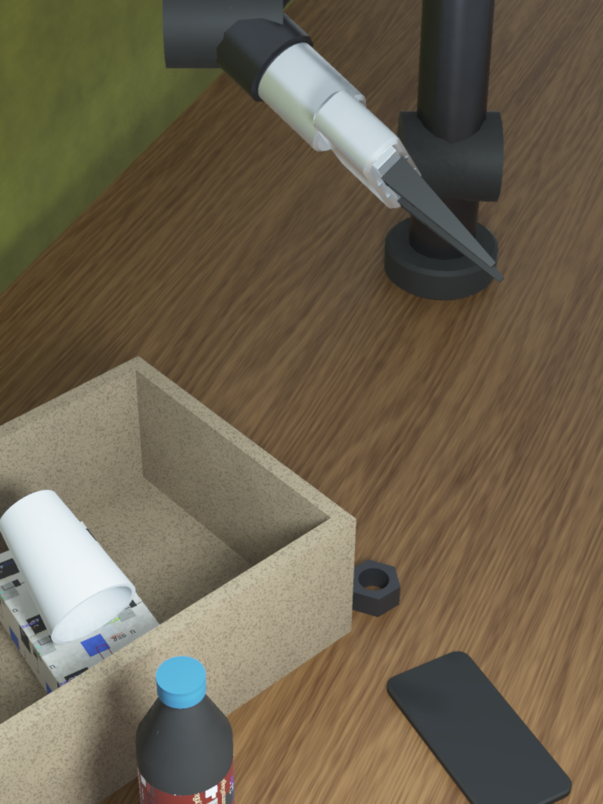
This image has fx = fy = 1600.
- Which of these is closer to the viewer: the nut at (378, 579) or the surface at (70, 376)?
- The nut at (378, 579)
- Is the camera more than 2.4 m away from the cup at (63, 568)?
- Nope
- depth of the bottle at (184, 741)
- 0.97 m
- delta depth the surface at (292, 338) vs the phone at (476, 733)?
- 0.38 m
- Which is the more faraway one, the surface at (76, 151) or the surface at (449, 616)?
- The surface at (76, 151)
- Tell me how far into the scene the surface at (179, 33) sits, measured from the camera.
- 1.26 m
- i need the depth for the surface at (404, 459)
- 1.41 m
